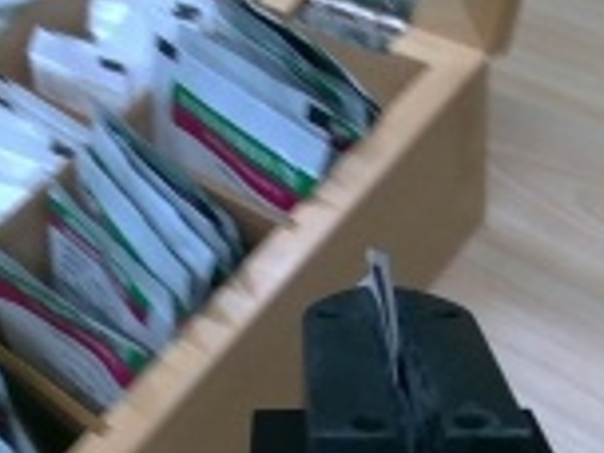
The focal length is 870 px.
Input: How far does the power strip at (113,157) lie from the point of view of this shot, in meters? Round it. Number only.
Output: Not found
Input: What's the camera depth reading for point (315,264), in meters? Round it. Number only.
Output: 0.22
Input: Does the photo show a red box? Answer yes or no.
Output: No
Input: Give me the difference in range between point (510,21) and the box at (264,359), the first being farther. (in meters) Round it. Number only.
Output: 0.03
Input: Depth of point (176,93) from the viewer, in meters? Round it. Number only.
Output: 0.25
